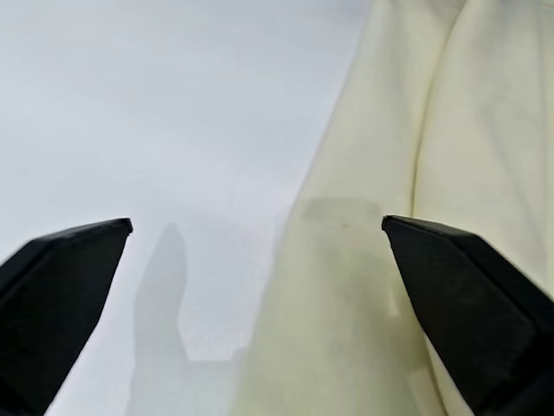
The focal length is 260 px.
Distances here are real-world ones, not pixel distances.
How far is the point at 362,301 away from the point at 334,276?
0.014 m

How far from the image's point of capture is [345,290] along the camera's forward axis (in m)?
0.103

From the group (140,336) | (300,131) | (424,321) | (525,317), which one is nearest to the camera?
(525,317)

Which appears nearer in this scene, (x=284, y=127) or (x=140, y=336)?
(x=140, y=336)

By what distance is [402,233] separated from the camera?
0.087 meters

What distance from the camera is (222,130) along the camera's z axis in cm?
15.7

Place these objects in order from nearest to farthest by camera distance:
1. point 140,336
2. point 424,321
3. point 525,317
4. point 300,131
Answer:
point 525,317 < point 424,321 < point 140,336 < point 300,131

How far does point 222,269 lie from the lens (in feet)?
0.399

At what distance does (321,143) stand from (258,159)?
0.038 m

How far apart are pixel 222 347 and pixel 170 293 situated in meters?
0.033

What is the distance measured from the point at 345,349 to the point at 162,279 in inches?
3.33

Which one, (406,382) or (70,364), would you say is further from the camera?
(406,382)

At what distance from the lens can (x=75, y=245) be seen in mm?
70

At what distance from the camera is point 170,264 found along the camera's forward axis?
0.122 m

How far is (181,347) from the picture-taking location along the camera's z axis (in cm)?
10.8

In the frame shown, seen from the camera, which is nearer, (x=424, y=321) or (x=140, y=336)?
(x=424, y=321)

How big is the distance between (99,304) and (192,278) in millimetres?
42

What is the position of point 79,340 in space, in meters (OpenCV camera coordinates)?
(-0.055, 0.033, 0.072)

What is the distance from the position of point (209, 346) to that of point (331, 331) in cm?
5.0

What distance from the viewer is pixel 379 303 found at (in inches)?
4.01

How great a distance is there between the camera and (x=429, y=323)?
7.3 centimetres

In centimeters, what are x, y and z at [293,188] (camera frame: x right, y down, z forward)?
(0.9, -1.7, 14.0)

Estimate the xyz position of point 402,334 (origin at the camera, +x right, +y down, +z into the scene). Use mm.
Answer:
(47, 43, 99)
